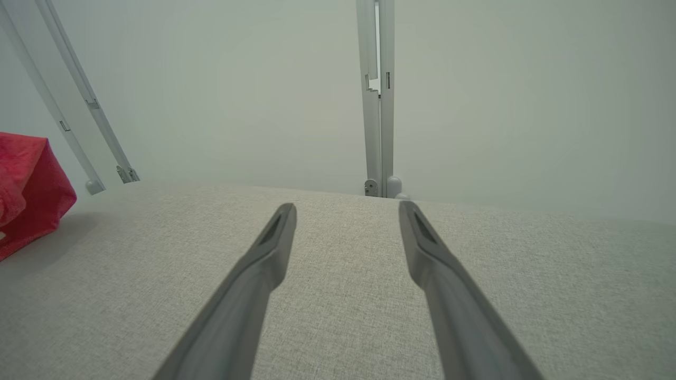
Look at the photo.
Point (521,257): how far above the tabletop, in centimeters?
0cm
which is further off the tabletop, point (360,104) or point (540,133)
point (360,104)
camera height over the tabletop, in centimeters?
19cm
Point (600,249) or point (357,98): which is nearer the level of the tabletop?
point (600,249)
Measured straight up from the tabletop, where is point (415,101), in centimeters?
9cm
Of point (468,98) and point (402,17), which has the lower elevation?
point (468,98)
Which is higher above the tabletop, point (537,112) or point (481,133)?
point (537,112)
